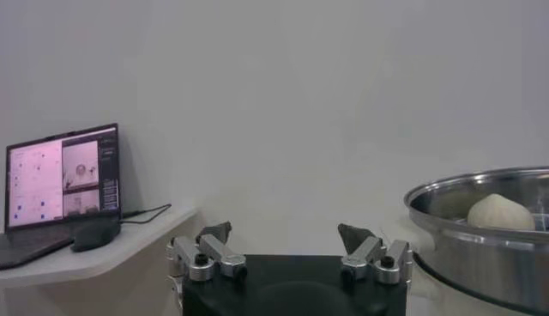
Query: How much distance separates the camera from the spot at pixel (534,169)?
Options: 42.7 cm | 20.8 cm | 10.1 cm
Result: 42.7 cm
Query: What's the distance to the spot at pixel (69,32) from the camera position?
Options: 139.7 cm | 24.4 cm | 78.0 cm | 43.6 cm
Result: 78.0 cm
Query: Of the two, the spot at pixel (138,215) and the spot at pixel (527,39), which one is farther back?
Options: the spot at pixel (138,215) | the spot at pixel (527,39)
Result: the spot at pixel (138,215)
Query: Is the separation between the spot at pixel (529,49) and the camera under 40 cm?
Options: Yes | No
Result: No
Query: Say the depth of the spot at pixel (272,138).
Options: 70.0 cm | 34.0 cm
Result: 70.0 cm
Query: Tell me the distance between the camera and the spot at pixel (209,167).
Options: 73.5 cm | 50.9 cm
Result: 73.5 cm
